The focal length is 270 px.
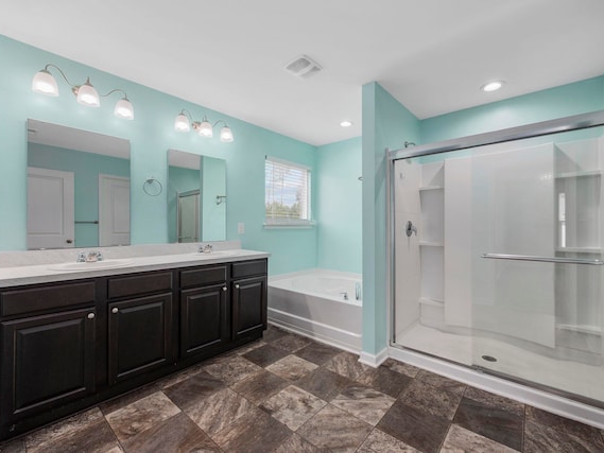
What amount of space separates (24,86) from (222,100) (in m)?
1.42

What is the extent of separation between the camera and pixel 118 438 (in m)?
1.50

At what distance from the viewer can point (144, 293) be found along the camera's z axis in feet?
6.42

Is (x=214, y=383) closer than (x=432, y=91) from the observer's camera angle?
Yes

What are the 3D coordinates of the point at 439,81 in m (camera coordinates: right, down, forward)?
(1.24, -1.30, 2.32)

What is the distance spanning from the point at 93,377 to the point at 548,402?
2889 millimetres

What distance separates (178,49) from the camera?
78.2 inches

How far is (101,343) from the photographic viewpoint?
5.80 feet

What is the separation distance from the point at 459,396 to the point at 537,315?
0.97 m

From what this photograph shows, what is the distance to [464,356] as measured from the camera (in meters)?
2.12

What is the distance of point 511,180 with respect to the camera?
2.13m

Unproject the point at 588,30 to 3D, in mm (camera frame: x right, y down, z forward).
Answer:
(1878, -1285, 1650)

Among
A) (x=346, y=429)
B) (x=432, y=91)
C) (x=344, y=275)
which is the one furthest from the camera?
(x=344, y=275)

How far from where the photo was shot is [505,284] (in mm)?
2136

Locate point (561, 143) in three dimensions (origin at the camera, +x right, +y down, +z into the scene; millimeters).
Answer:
(1964, -627, 1919)

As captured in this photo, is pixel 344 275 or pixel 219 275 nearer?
pixel 219 275

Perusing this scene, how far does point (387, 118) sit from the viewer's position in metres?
2.51

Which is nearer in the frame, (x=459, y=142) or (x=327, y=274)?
(x=459, y=142)

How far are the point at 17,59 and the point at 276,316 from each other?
3.06 metres

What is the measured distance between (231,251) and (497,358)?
101 inches

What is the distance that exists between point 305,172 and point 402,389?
314 cm

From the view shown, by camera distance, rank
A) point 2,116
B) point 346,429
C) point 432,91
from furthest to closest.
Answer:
point 432,91 → point 2,116 → point 346,429

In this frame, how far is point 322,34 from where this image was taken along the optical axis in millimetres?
1791
